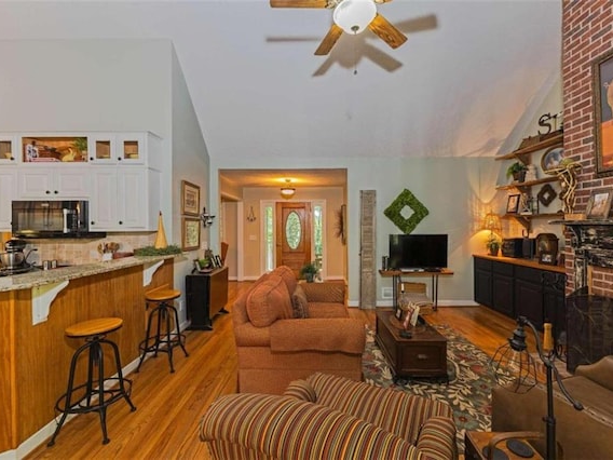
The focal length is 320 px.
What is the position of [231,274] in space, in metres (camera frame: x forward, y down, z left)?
(8.45, 1.19, 1.98)

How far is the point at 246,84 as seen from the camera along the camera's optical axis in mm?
4472

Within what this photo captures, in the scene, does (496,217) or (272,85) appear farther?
(496,217)

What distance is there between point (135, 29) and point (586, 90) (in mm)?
4849

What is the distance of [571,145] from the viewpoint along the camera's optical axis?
9.45ft

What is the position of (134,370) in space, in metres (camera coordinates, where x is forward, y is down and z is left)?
(3.21, 1.41, 1.72)

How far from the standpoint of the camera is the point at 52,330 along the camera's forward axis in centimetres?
234

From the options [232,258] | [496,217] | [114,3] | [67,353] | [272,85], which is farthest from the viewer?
[232,258]

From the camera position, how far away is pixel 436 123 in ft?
16.1

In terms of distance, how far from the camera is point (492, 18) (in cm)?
366

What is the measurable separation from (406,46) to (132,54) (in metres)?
3.47

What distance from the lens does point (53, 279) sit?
2.11 metres

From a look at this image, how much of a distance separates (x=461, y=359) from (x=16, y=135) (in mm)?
5817

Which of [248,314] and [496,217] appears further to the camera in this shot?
[496,217]

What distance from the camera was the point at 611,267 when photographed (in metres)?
2.47

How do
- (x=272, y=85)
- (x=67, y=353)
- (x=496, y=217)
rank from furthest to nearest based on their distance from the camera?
(x=496, y=217)
(x=272, y=85)
(x=67, y=353)

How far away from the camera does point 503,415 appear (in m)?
1.63

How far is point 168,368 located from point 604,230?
4140mm

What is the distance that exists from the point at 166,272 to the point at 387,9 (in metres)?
4.06

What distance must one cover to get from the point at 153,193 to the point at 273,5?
105 inches

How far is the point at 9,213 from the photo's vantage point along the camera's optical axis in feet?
13.1

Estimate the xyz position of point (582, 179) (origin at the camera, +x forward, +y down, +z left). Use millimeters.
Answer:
(2769, -450, -2480)

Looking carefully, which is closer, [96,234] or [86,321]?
[86,321]
